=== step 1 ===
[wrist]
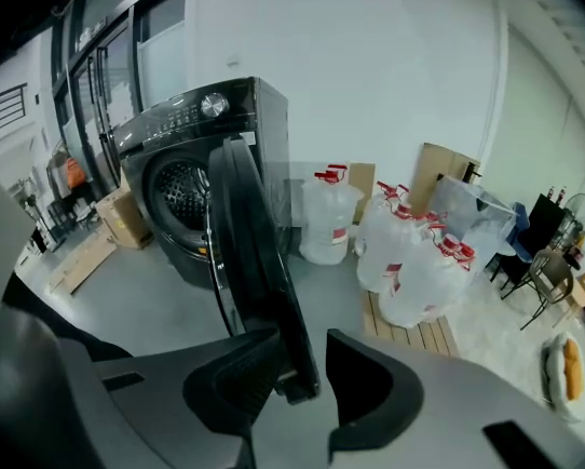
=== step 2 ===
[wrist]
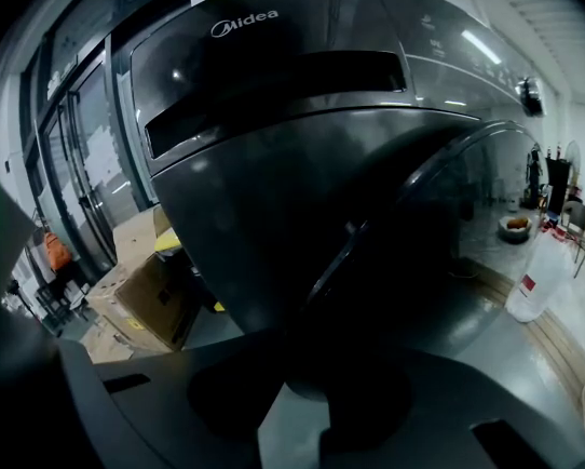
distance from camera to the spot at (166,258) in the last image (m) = 0.635
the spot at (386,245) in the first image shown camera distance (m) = 0.669
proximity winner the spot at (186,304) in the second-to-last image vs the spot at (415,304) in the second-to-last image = spot at (415,304) in the second-to-last image
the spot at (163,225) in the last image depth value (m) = 0.811
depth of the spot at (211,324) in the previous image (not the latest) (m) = 0.669
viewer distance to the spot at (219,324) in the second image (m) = 0.792
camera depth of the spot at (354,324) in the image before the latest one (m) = 0.643
